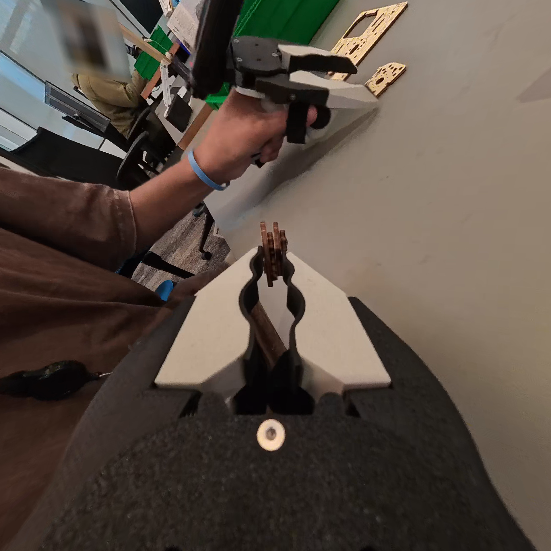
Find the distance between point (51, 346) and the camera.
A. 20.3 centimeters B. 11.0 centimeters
A
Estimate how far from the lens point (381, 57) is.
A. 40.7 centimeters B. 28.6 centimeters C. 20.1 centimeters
B
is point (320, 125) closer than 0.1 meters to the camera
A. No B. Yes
A
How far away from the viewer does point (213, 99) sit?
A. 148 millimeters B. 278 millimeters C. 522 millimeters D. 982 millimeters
C
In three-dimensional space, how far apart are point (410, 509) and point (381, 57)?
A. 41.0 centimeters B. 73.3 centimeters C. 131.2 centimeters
A
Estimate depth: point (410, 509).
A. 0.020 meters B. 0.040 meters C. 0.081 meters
B
